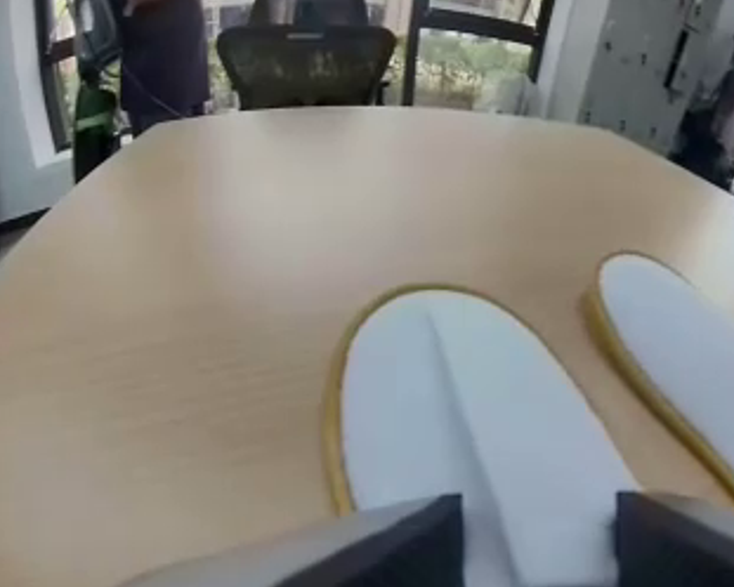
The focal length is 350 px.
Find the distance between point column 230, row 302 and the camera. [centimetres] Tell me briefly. It's roughly 21 centimetres from the lens.
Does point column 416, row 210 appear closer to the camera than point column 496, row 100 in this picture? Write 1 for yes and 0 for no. 1
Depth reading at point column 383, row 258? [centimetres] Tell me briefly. The camera is 23 centimetres from point column 383, row 258.
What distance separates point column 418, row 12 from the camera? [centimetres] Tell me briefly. About 203 centimetres from the camera.
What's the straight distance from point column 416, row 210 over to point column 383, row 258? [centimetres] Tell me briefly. Straight line: 8 centimetres.
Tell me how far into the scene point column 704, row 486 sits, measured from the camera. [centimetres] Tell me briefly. Depth: 9 centimetres.
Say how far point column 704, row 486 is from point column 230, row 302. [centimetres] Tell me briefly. Approximately 25 centimetres.
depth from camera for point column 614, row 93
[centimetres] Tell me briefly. Roughly 165 centimetres.
